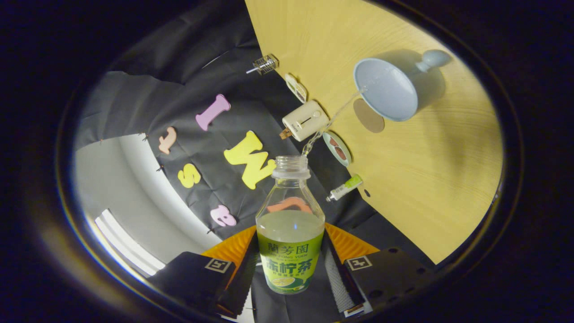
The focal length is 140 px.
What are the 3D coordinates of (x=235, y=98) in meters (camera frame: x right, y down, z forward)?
(-0.362, -0.493, 0.793)

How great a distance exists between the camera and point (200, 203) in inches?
40.27

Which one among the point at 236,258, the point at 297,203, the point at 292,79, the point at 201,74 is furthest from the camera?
the point at 201,74

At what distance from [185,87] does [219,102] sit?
1.445 ft

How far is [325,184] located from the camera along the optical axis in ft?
2.992

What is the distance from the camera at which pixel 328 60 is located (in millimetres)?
275

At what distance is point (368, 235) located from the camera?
2.479 ft

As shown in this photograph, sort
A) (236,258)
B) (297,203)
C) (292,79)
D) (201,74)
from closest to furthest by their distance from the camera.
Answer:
(236,258)
(297,203)
(292,79)
(201,74)

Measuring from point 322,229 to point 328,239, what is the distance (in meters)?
0.012

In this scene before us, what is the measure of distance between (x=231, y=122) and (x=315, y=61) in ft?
2.271

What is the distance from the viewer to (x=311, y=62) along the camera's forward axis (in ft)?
1.190

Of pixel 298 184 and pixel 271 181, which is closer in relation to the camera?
pixel 298 184

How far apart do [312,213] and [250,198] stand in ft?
3.163

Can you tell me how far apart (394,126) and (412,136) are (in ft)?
0.178

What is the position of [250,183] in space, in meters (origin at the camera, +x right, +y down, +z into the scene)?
(-0.276, 0.152, 0.962)

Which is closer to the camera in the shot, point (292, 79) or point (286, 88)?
point (292, 79)

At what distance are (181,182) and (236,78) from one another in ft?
3.409

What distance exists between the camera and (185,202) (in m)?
1.019

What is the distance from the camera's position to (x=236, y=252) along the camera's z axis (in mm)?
78

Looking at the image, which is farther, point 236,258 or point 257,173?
point 257,173

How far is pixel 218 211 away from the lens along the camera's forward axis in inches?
40.52

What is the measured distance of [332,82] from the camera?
37.2 cm

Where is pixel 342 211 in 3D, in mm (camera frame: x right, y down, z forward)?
(370, 383, 940)
